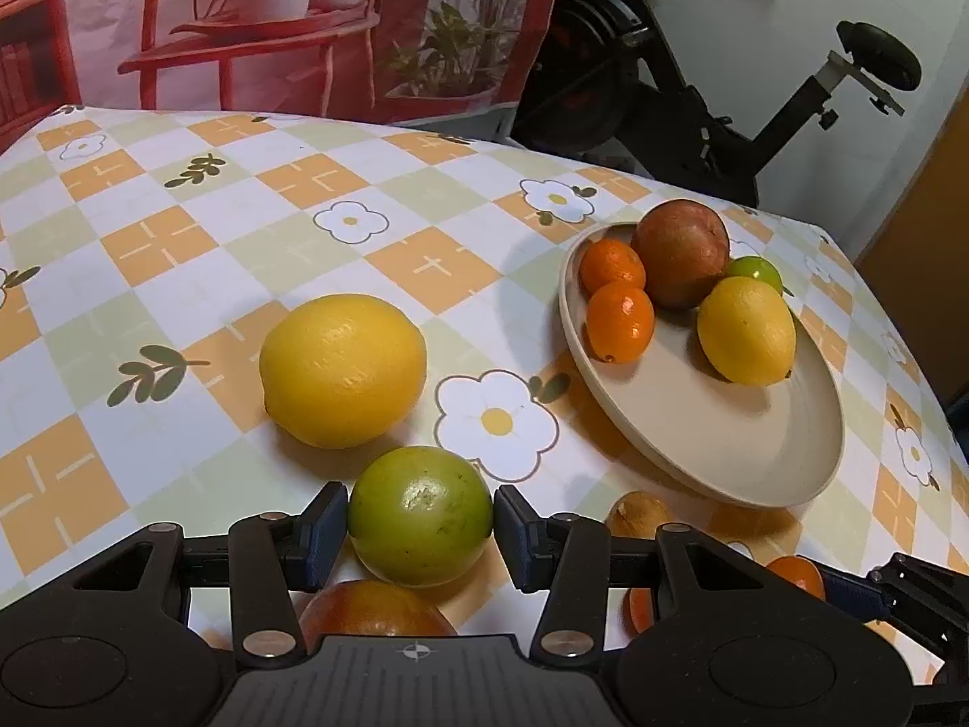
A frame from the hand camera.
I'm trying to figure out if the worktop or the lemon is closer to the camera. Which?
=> The lemon
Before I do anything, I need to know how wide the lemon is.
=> 58 millimeters
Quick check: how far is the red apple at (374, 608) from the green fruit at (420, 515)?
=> 30 millimeters
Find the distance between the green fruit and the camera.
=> 133 millimeters
